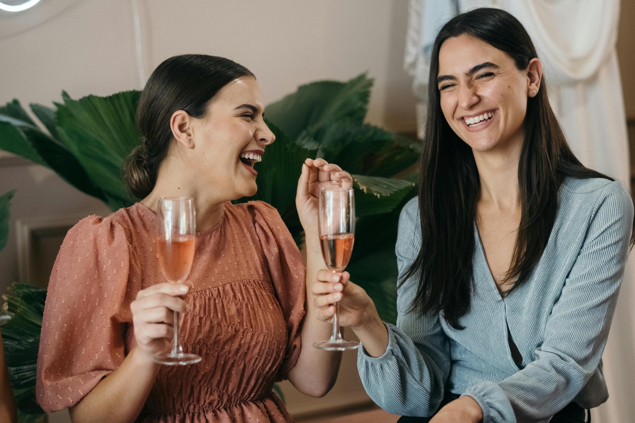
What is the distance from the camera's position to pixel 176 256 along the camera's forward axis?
105cm

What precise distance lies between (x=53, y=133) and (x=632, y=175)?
2.75 metres

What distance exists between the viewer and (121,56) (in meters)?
2.56

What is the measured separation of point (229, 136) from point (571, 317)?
2.90 feet

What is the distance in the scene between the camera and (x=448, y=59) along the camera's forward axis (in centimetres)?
157

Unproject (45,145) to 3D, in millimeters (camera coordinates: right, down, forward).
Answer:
(-936, -228, 2109)

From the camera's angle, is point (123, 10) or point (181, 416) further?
point (123, 10)

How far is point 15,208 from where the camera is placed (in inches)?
95.8

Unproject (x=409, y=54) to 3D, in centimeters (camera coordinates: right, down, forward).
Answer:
(42, -71, 279)

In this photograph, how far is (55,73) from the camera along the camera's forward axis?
2451 millimetres

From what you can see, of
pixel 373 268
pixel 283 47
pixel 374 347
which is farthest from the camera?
pixel 283 47

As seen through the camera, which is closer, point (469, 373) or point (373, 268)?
point (469, 373)

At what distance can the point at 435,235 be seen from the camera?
1.61 m

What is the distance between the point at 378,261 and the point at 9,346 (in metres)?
1.31

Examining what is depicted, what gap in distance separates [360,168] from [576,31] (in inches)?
41.0

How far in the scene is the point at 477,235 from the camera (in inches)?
63.1

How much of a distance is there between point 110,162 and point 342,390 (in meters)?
1.72

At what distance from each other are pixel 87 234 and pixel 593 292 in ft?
3.73

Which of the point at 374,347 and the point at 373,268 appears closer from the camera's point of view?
the point at 374,347

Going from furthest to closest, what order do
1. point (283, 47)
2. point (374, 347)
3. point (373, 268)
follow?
point (283, 47) > point (373, 268) > point (374, 347)

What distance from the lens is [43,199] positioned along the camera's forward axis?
2.48 meters

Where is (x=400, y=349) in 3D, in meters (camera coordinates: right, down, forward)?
(0.19, 0.32, 1.43)

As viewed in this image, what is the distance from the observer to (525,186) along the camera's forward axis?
1563 mm
